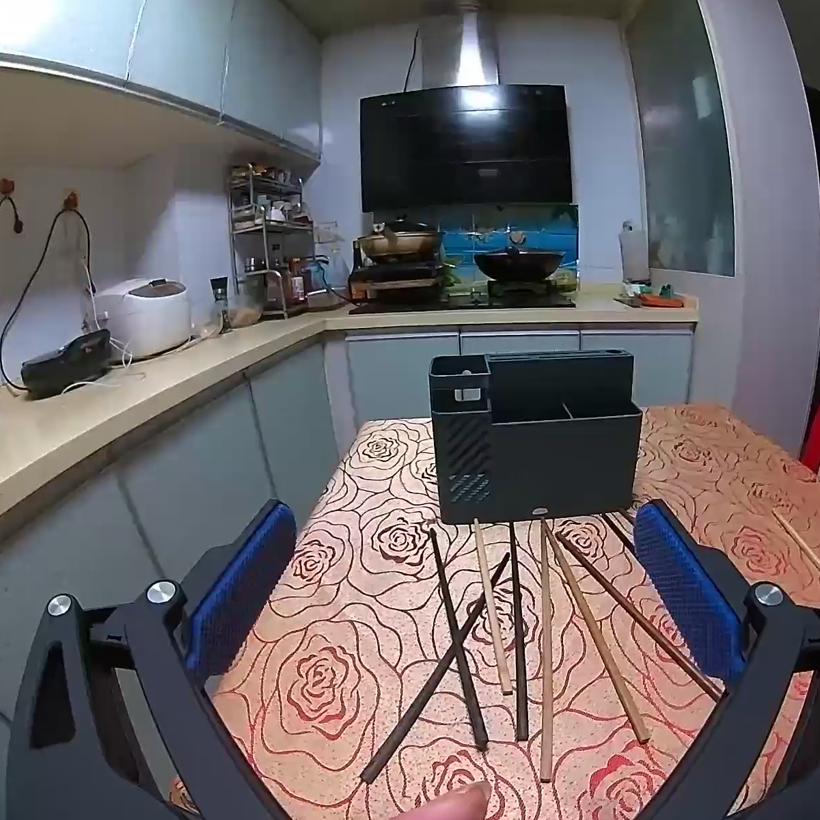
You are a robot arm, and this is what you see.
The dark utensil holder at (529, 432) is roughly 20.6 centimetres across.
The camera's distance to the dark utensil holder at (529, 432) comes out to 39.5 centimetres.
